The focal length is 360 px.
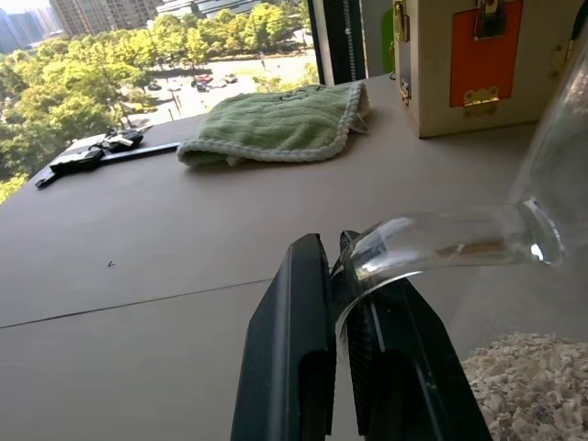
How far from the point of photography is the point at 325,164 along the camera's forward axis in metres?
0.353

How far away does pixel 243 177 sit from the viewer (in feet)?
1.225

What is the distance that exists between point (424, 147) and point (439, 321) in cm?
29.8

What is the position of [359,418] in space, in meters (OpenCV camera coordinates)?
(0.013, 0.039, 0.071)

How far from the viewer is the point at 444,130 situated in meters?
0.347

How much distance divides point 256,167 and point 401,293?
33.2 cm

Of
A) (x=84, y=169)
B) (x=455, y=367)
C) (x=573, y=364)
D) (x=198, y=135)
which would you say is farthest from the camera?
(x=84, y=169)

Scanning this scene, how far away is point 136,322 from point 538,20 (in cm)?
36.4

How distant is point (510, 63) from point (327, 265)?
31.7 cm

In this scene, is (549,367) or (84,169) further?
(84,169)

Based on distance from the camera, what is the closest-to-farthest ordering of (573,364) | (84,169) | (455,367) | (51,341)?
(455,367), (573,364), (51,341), (84,169)

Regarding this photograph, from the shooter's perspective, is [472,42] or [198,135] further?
[198,135]

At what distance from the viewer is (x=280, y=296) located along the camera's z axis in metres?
0.070

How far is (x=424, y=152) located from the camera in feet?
1.078

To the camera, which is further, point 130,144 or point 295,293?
point 130,144

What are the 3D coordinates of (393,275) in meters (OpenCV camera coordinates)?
(0.020, 0.011, 0.074)

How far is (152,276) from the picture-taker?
0.259m

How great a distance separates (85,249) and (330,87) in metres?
0.331

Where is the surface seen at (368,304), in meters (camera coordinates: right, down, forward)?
(0.014, 0.016, 0.069)

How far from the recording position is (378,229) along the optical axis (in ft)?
0.281

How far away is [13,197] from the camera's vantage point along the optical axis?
0.503m

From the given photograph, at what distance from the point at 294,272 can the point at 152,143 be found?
504 mm

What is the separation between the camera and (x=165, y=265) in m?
0.267
